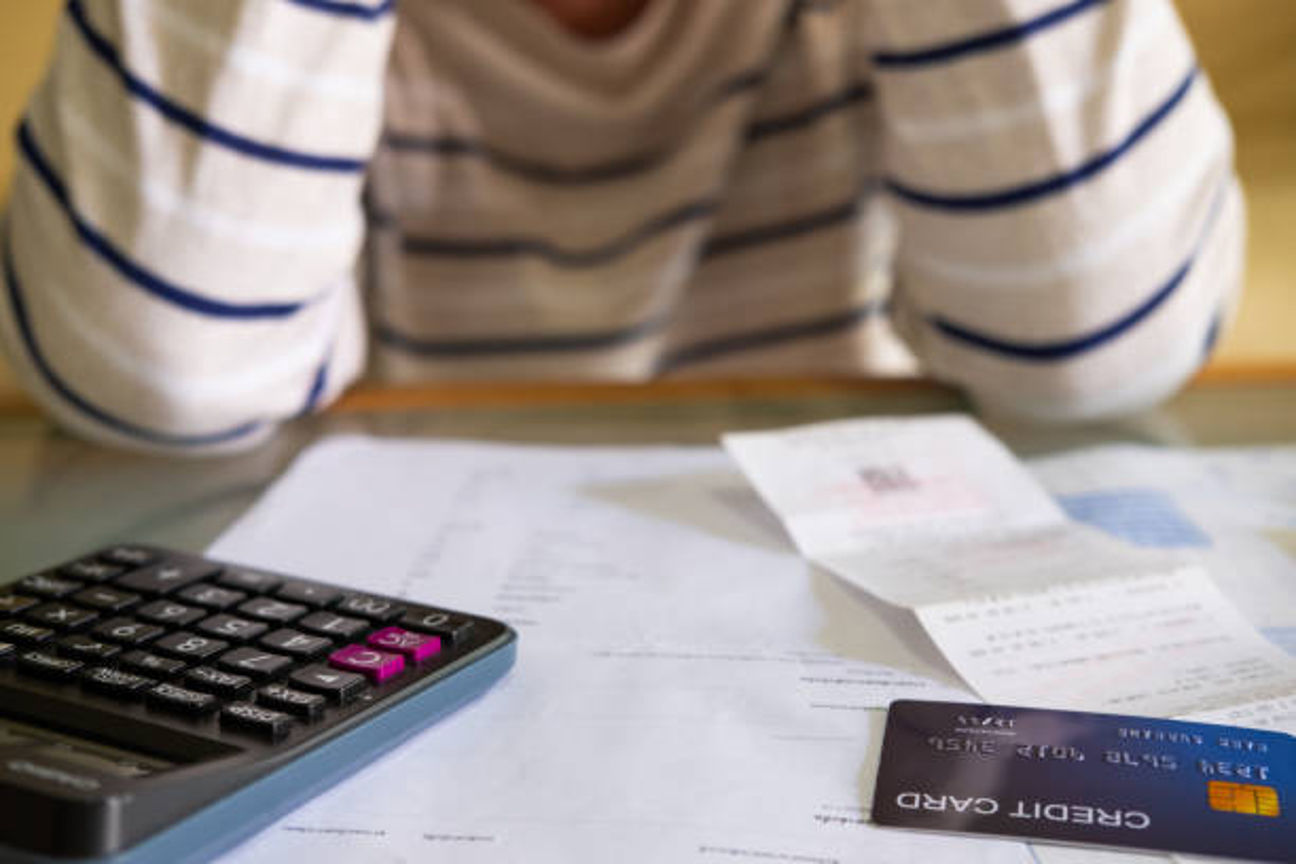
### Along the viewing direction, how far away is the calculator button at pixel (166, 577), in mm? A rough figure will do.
453 mm

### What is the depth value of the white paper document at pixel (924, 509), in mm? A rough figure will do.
523 mm

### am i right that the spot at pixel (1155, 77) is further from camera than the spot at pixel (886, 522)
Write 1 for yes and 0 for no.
1

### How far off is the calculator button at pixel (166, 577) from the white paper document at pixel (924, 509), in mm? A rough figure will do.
201 mm

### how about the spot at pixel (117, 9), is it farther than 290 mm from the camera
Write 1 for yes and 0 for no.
1

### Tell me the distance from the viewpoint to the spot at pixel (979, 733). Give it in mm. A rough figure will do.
403 mm

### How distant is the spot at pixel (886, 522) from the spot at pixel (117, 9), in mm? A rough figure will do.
272 mm

